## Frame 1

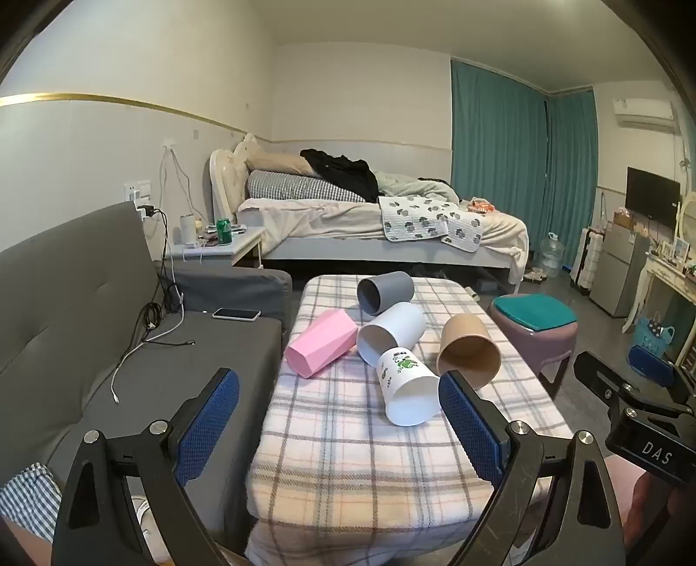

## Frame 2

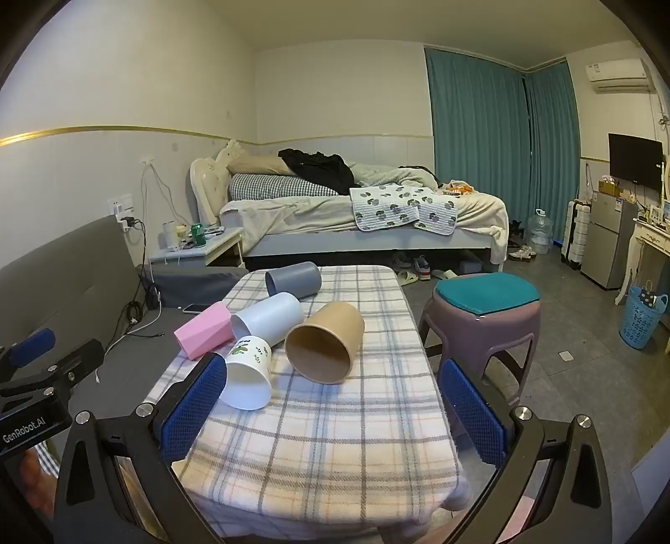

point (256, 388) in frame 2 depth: 10.5 inches
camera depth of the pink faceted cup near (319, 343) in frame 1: 13.5 inches
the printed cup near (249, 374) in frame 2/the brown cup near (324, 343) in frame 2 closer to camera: The printed cup
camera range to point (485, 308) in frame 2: 20.6 inches
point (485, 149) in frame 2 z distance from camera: 101.9 inches
